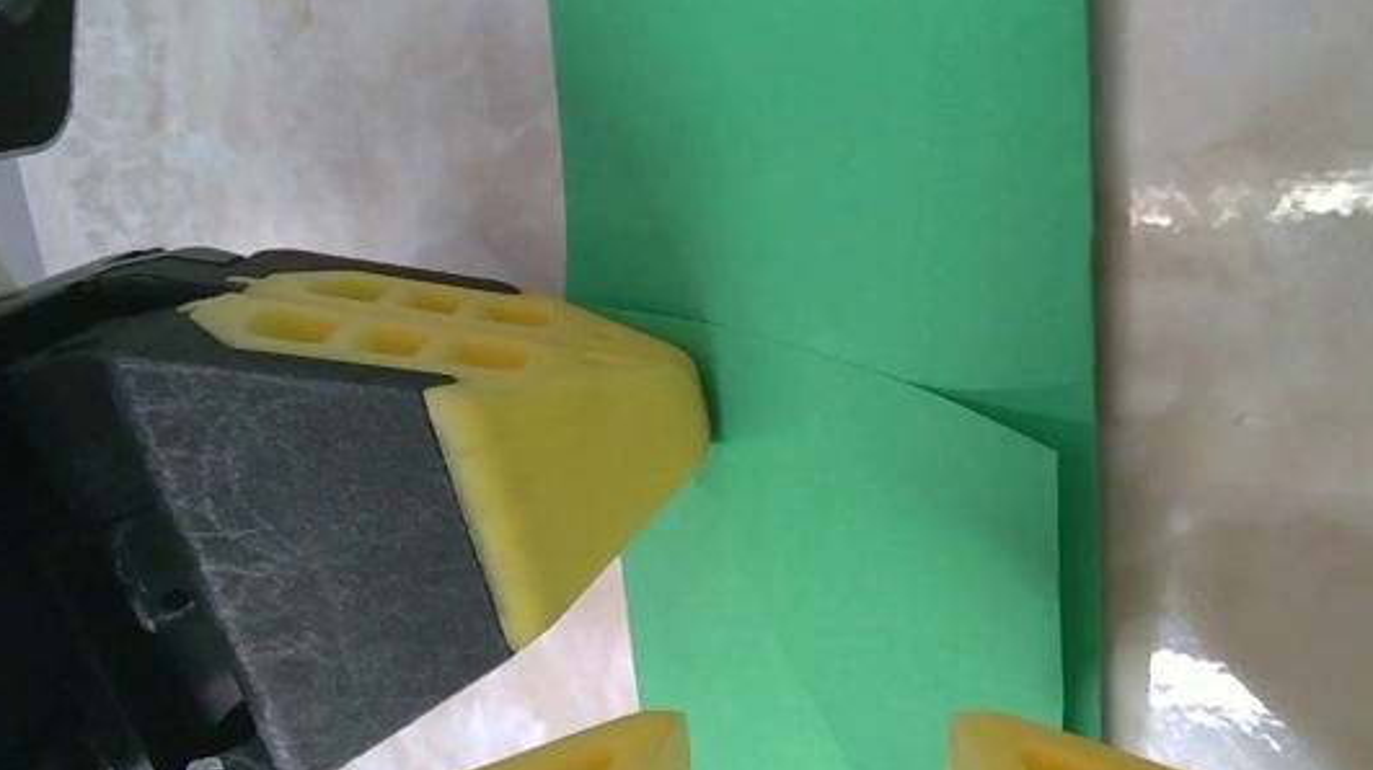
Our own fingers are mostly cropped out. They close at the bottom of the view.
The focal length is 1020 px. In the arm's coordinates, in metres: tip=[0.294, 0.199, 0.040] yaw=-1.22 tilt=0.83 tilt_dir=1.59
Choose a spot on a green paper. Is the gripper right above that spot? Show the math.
Green paper: at (846, 585)
Spot straight below the gripper: (1022, 645)
Gap right in the image ≈ -0.027 m
Gap up in the image ≈ -0.002 m
Image right, in the arm's axes = (cos(yaw), sin(yaw)) = (cos(-1.22), sin(-1.22)) = (0.344, -0.939)
Image up, in the arm's axes = (-sin(yaw), cos(yaw)) = (0.939, 0.344)
Move = gap right × image right + gap up × image up = -0.027 × (0.344, -0.939) + (-0.002) × (0.939, 0.344) = (-0.011, 0.025) m
New position = tip + move = (0.294, 0.199) + (-0.011, 0.025) = (0.283, 0.224) m
Distance to move = √((-0.011)² + 0.025²) = 0.027 m
Lined up (within 0.02 m)? 0.027 ≥ 0.02, so no
